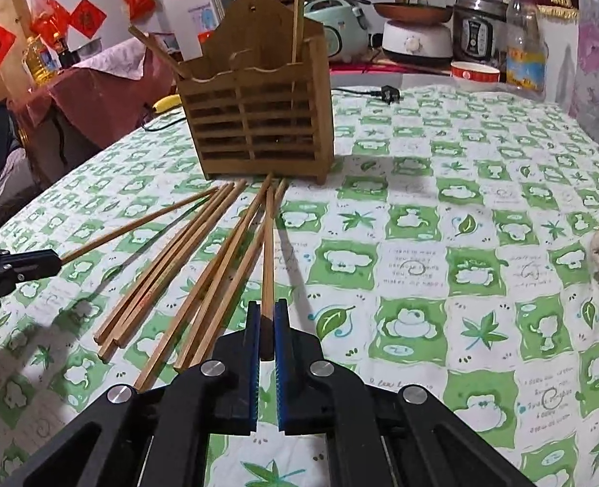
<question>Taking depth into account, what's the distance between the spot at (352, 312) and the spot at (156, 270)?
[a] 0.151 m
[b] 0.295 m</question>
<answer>a</answer>
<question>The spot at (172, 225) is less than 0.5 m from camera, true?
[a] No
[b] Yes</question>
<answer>b</answer>
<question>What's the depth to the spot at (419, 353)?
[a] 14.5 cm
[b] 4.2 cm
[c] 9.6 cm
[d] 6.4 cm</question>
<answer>a</answer>
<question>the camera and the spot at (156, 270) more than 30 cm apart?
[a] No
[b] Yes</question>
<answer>a</answer>
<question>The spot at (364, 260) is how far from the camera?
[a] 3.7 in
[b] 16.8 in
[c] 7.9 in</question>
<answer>c</answer>
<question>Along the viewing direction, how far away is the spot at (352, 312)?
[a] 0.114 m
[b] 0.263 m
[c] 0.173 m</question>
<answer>c</answer>
